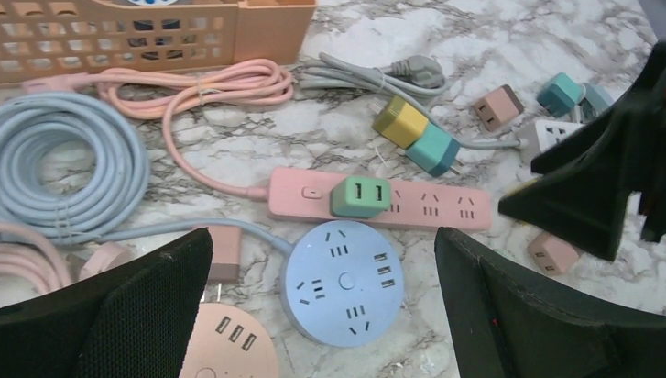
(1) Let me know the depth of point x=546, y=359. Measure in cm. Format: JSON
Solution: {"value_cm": 7}
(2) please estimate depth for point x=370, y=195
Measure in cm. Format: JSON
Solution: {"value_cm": 32}
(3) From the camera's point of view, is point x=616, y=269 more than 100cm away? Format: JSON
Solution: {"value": false}
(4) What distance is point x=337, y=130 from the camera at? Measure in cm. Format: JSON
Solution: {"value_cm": 42}
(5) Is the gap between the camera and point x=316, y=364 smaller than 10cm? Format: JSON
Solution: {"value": false}
